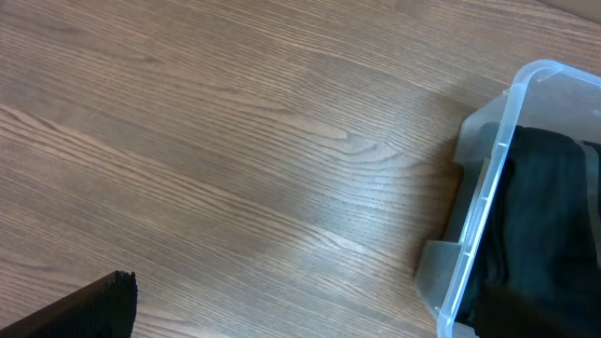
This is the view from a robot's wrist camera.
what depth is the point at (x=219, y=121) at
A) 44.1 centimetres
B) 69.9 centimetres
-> A
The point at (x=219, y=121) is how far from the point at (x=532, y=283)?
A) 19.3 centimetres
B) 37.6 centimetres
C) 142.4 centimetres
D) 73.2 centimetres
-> B
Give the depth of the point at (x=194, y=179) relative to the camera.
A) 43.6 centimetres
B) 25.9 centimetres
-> A
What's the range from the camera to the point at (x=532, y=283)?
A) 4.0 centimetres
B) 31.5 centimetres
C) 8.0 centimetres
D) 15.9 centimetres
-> B
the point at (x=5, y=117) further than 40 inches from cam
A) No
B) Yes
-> A
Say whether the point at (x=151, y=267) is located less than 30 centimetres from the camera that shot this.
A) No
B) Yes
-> A
